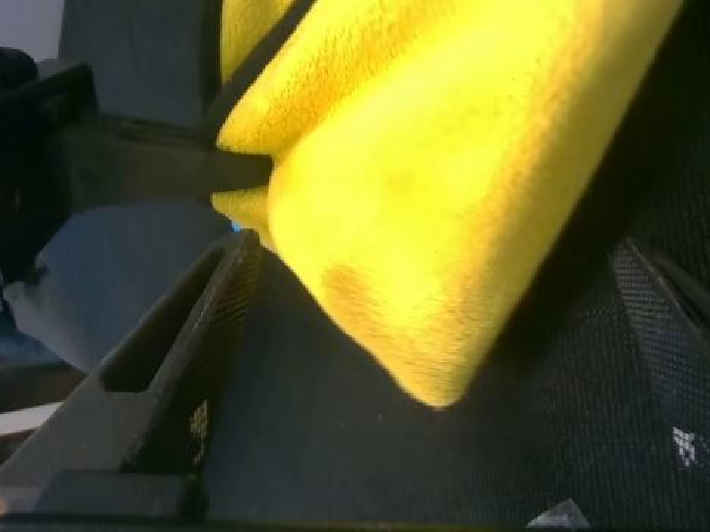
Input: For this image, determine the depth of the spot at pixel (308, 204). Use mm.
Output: 170 millimetres
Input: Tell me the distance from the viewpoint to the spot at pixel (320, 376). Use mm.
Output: 214 millimetres
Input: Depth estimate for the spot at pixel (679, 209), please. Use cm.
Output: 10.9 centimetres
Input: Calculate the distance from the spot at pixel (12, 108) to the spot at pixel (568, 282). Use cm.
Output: 17.7 centimetres
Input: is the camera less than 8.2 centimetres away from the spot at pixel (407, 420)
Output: no
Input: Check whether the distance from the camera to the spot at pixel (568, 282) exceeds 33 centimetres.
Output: no
